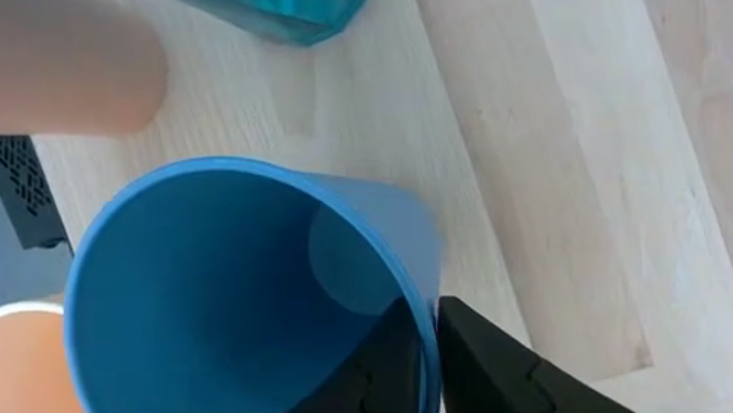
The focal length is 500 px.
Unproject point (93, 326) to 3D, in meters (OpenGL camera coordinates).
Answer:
(-0.058, -0.026, -0.106)

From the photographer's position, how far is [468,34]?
238 millimetres

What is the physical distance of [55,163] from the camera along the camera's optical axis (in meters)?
0.237

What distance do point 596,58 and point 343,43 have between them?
11.7 cm

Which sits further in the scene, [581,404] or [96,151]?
[96,151]

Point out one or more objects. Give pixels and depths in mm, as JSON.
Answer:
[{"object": "blue cup", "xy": [223, 308], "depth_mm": 146}]

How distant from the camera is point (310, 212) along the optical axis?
182mm

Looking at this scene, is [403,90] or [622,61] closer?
[403,90]

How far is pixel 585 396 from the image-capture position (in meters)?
0.061

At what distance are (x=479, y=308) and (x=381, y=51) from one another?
0.112 meters

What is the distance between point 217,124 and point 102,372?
5.25 inches

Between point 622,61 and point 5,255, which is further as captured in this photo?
point 5,255

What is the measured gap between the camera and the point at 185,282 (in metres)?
0.132

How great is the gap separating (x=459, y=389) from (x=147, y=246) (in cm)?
7.8

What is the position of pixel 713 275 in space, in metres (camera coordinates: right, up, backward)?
(0.160, -0.032, -0.218)

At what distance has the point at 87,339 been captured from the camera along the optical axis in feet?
0.341

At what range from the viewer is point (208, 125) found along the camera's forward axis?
0.720 ft

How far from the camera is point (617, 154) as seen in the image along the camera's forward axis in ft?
0.740
